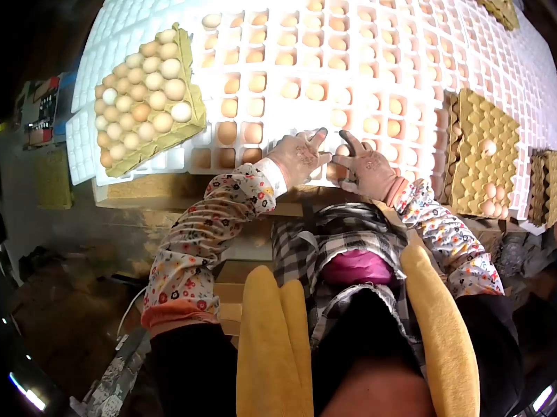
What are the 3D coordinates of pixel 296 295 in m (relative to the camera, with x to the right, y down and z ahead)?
(0.019, 0.094, 0.217)

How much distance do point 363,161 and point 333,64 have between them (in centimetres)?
24.1

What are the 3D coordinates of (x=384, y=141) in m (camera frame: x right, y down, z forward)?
(0.234, -0.152, 0.421)

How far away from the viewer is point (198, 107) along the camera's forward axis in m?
0.38

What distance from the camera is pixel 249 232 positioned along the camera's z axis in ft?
5.10

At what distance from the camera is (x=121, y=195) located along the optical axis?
63.4 centimetres

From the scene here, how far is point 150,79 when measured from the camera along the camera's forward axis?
1.012 ft

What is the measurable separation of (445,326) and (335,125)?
438mm

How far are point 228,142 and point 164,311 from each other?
1.168 ft

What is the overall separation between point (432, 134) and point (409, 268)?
379mm

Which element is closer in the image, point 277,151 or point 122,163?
point 277,151

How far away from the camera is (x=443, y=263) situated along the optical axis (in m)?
0.27

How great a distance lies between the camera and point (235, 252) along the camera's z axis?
4.444 feet

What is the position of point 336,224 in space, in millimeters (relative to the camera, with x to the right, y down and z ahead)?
(114, 30, 407)

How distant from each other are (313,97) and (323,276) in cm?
36.7

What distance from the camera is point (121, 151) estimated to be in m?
0.35

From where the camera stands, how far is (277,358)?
0.13 m

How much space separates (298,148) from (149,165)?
14.65 inches

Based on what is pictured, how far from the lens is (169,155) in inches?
17.55
